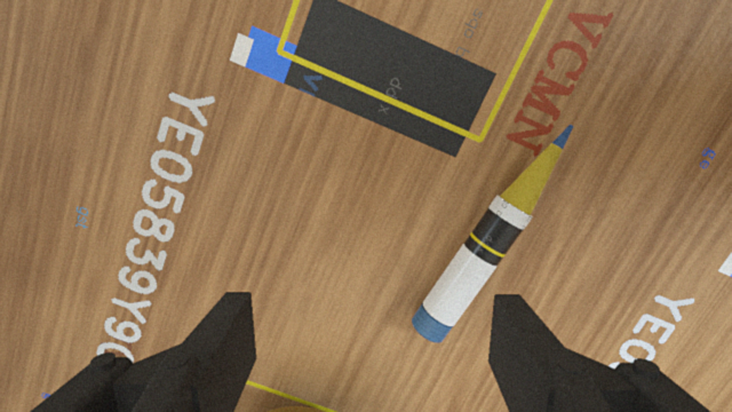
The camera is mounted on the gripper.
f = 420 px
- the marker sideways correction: 48 mm right
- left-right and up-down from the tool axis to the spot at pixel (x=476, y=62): 42 mm right, 77 mm up
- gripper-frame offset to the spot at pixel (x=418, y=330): 21 mm right, 39 mm down, 60 mm forward
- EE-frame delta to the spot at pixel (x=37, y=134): 145 mm left, 48 mm up, 73 mm forward
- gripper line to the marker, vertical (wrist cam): 3 mm up
